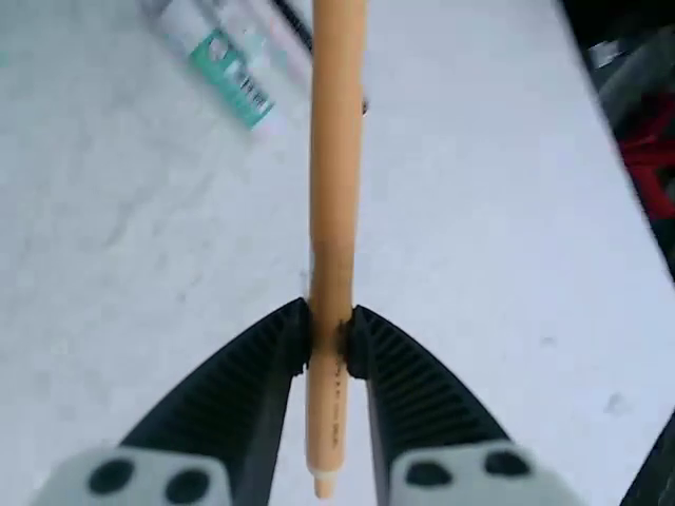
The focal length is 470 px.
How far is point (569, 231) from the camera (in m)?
0.453
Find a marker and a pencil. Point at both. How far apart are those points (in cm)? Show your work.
Marker: pixel (227, 64), depth ≈ 27.7 cm
Pencil: pixel (335, 158), depth ≈ 11.4 cm
Offset across the image ≈ 11.0 cm
Depth offset = 27.7 − 11.4 = 16.3 cm
Straight-line distance = √(offset across the image² + depth offset²) = √(11.0² + 16.3²) = 19.7 cm
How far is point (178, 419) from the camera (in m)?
0.089
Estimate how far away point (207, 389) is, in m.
0.098
